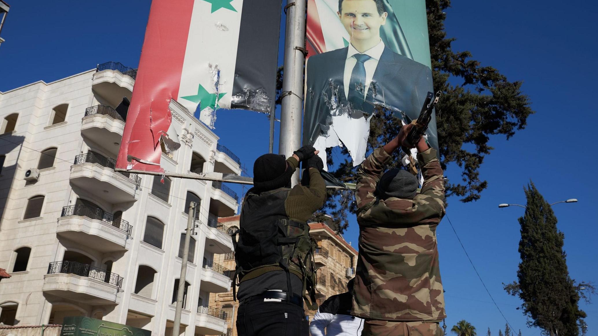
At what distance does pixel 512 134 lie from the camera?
11.0 metres

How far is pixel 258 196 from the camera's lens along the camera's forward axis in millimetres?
3313

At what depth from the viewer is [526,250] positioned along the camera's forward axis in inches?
1339

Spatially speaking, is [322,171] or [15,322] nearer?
[322,171]

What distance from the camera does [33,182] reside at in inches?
993

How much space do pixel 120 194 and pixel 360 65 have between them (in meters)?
22.0

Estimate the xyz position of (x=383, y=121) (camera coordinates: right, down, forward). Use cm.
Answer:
(179, -98, 1022)

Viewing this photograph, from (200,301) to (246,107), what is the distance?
27.6 meters

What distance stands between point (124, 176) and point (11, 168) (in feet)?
22.1

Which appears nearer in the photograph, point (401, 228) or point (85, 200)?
point (401, 228)

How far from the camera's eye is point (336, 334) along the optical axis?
463cm

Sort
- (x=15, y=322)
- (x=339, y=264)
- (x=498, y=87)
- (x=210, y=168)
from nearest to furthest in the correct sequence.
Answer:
(x=498, y=87)
(x=15, y=322)
(x=210, y=168)
(x=339, y=264)

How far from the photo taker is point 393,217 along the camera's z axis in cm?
341

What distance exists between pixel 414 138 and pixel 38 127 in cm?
2796

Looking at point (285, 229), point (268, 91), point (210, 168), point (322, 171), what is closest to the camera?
point (285, 229)

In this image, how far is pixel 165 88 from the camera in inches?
190

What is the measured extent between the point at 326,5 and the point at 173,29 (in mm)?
1725

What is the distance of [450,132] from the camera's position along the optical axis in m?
10.5

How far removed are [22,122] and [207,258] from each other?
13451 millimetres

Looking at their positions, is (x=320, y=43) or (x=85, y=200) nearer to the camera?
(x=320, y=43)

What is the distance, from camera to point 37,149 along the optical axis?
26.5 metres

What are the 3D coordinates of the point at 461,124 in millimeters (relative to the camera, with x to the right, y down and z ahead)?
(3511, -929, 10364)

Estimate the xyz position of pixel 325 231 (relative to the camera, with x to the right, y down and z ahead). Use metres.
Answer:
(2.56, 6.05, 45.80)
